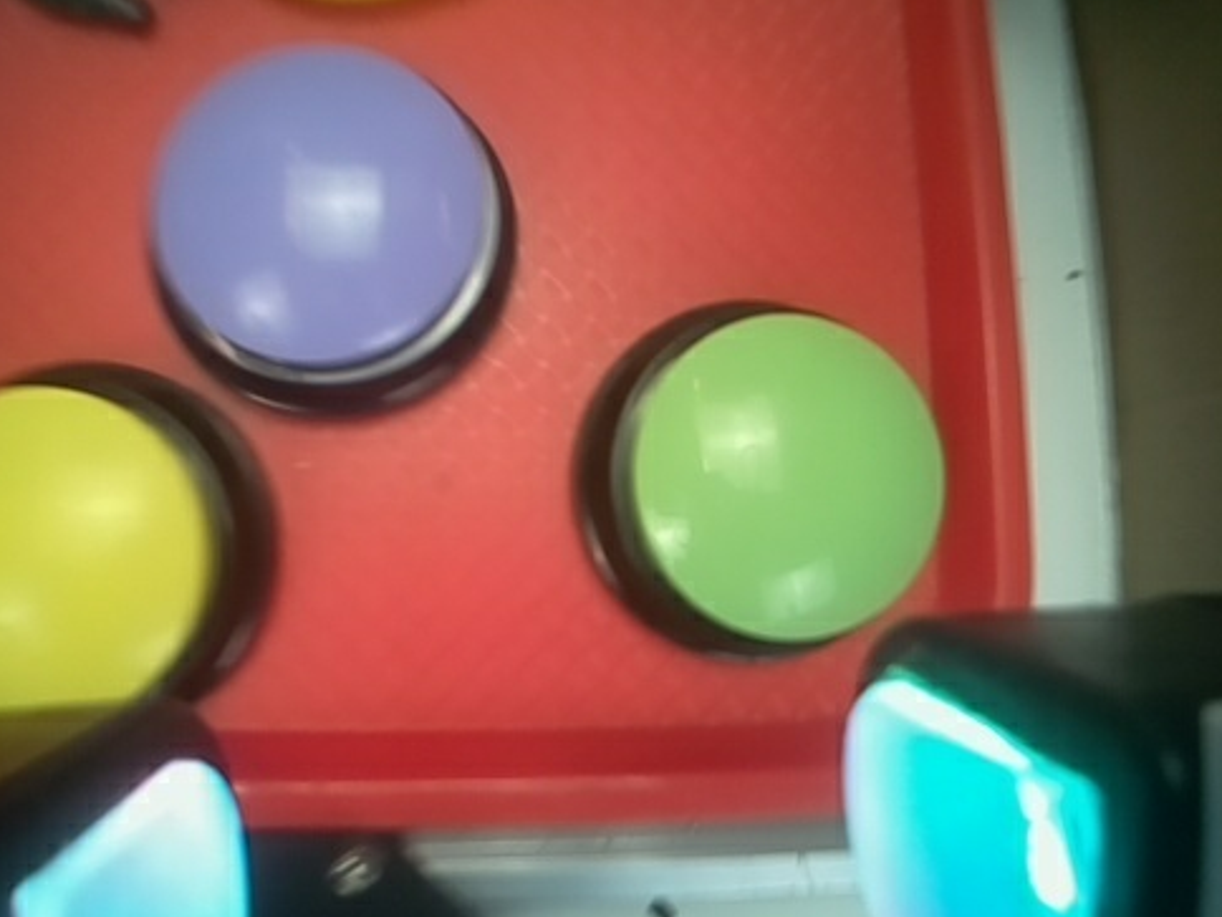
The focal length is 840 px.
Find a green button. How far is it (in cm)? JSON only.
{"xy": [786, 450], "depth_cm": 17.5}
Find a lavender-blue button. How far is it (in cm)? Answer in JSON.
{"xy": [332, 200], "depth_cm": 17.7}
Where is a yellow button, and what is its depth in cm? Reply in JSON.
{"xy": [41, 541], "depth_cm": 16.5}
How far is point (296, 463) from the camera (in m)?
0.202
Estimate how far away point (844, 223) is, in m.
0.221
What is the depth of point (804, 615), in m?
0.175
